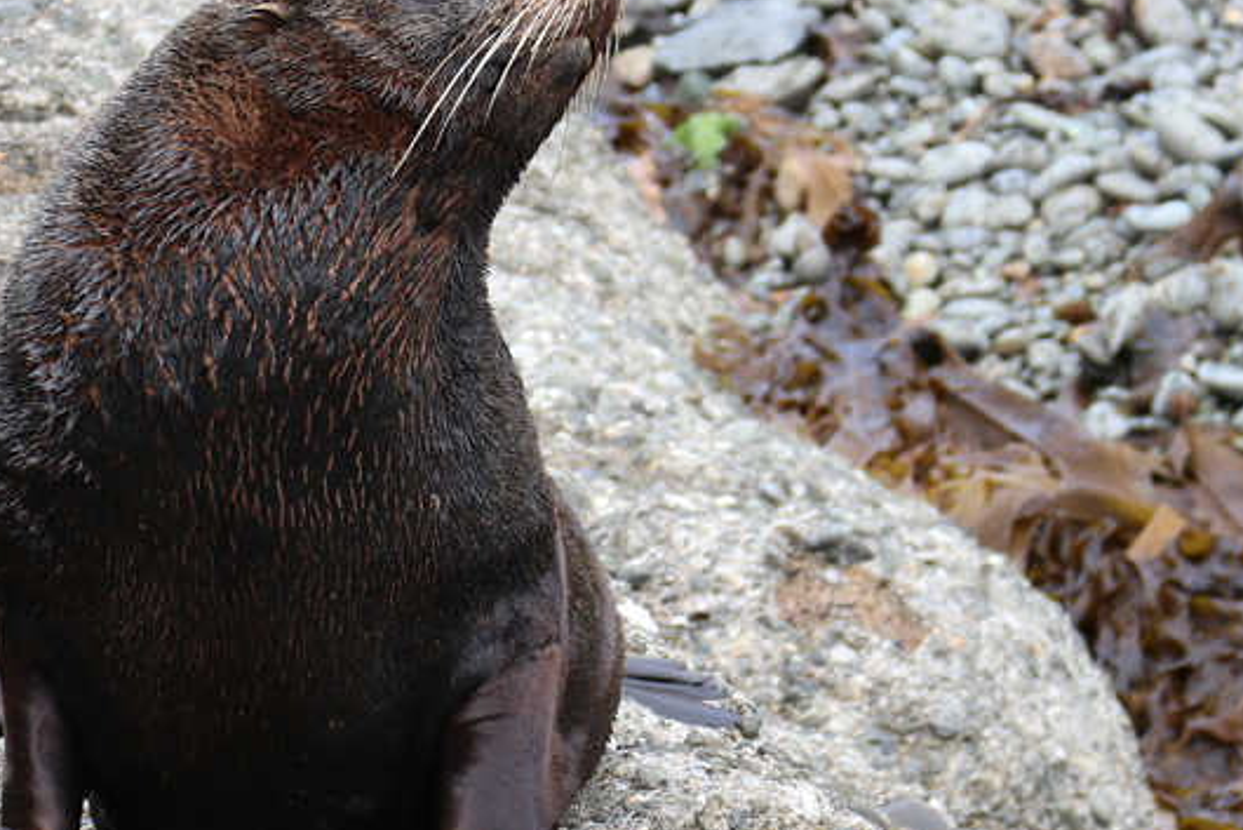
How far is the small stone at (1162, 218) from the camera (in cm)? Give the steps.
Endpoints: (1123, 221), (1194, 212)
Physical size ≈ 35.9 cm
Size in the image = √((1194 − 1123)² + (221 − 212)²) = 72 px
Focal length ≈ 1990 px
Depth = focal length × physical size ÷ size in the image = 1990 × 35.9 ÷ 72 = 992.2 cm
